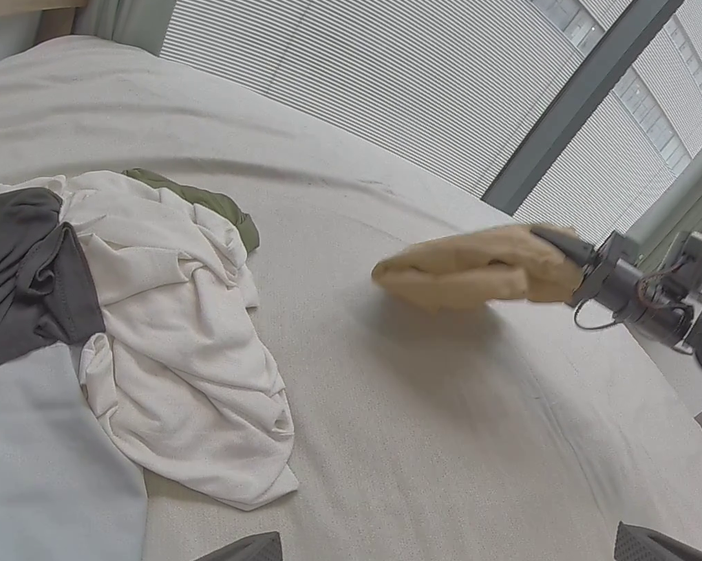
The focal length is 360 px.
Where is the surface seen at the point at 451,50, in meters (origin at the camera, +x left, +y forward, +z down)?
(-0.291, 1.090, -0.785)

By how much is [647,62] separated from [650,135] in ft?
1.06

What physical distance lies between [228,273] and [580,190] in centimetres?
154.6

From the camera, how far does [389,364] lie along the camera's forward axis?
345 mm

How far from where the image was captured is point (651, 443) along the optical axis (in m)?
0.44

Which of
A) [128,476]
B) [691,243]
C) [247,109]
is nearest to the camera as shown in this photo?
[128,476]

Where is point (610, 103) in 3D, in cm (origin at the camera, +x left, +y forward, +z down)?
(-95.0, 112.0, -75.9)

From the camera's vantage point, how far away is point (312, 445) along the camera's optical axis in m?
0.24

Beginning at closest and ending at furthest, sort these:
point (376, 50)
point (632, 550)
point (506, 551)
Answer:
point (632, 550)
point (506, 551)
point (376, 50)

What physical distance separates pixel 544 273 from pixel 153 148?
0.52 meters

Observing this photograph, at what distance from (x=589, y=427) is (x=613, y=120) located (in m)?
1.36

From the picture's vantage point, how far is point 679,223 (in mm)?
1312

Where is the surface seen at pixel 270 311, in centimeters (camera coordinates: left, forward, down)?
(7.4, 33.5, 2.7)

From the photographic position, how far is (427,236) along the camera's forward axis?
66.4 cm

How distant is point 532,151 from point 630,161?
19.66 inches

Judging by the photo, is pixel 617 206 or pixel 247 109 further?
pixel 617 206

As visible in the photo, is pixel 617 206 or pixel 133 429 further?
pixel 617 206

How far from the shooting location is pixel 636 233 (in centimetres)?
140.7

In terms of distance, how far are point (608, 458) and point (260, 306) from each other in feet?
1.57

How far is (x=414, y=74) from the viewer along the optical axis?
3.705ft

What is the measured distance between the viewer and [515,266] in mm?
335

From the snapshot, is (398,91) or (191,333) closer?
(191,333)

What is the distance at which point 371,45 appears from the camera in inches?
41.98
